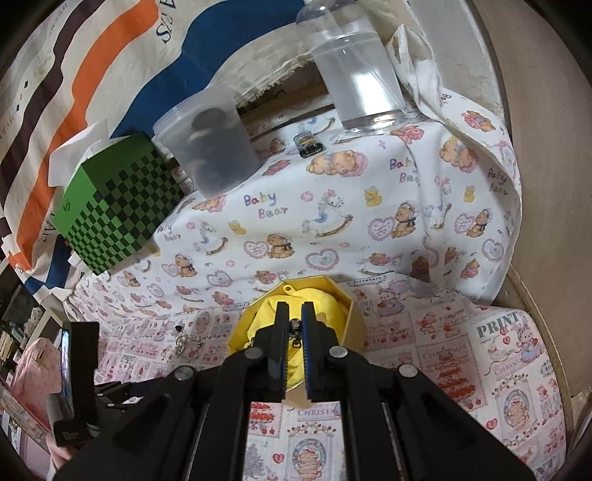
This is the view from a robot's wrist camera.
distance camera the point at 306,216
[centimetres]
19.9 cm
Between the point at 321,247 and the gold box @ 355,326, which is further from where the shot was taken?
the point at 321,247
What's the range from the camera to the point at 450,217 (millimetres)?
185 mm
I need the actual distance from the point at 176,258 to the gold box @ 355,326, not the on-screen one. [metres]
0.224 m
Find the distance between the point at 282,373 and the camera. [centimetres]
7.2 cm
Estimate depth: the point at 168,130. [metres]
0.171 m
